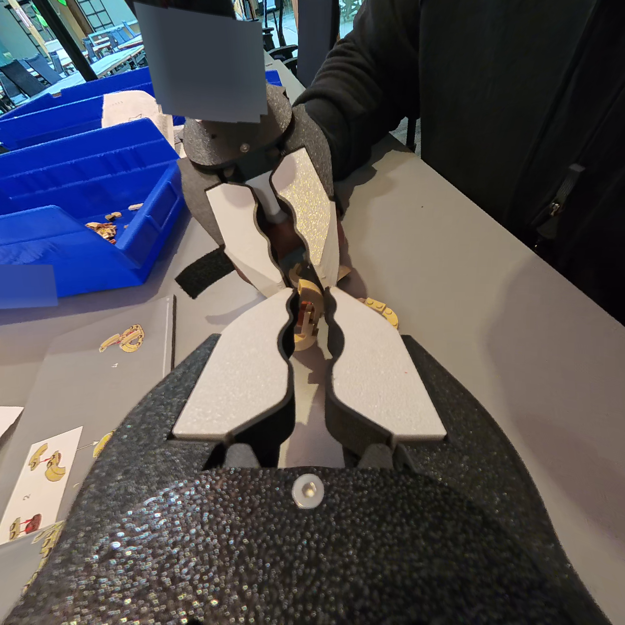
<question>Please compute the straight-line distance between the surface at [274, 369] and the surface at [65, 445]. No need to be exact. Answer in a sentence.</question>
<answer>The straight-line distance between the surface at [274, 369] and the surface at [65, 445] is 0.21 m.</answer>
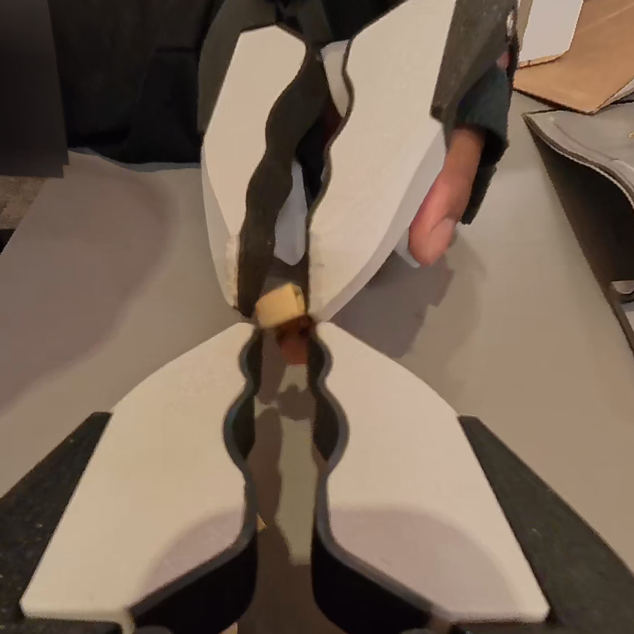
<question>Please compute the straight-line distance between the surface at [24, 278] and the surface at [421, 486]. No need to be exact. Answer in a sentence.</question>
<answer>The straight-line distance between the surface at [24, 278] and the surface at [421, 486] is 0.26 m.</answer>
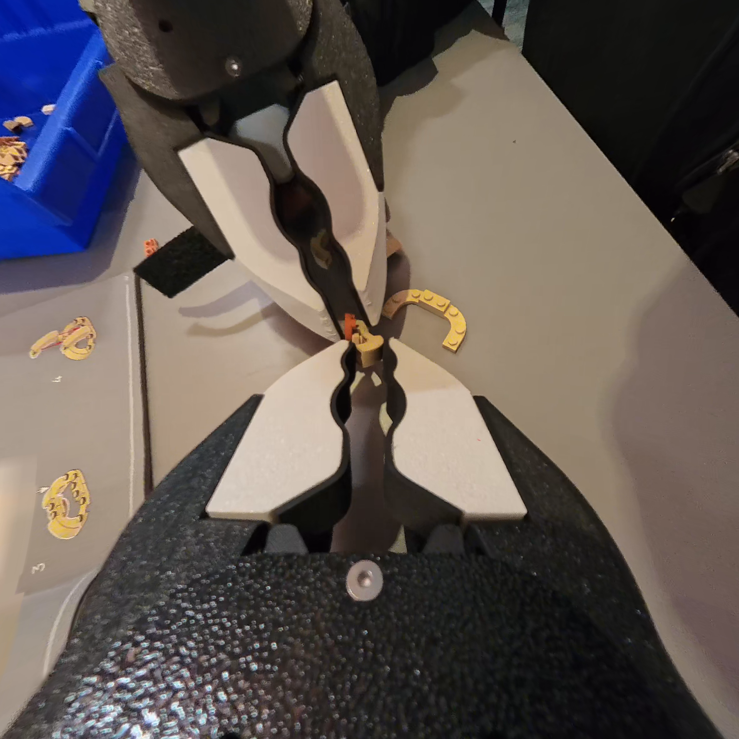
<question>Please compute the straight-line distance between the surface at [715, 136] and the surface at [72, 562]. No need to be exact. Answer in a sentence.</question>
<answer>The straight-line distance between the surface at [715, 136] and the surface at [72, 562] is 0.36 m.</answer>
